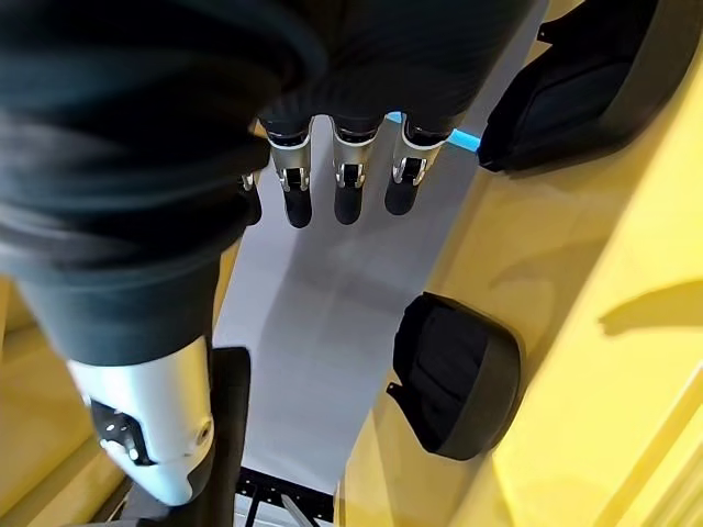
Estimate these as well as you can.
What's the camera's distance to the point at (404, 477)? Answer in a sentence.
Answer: From where the picture was taken, the point at (404, 477) is about 0.447 m away.
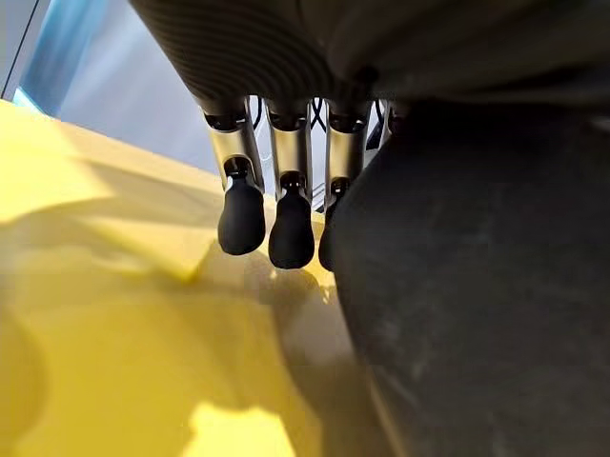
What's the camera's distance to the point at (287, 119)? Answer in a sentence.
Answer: From where the picture was taken, the point at (287, 119) is about 0.109 m away.
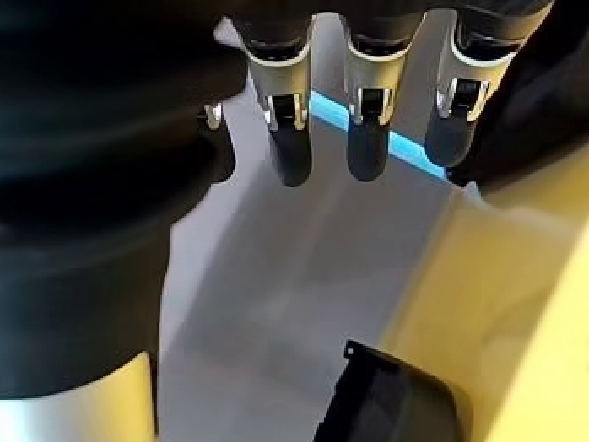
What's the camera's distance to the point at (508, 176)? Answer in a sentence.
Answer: From where the picture was taken, the point at (508, 176) is about 0.419 m away.
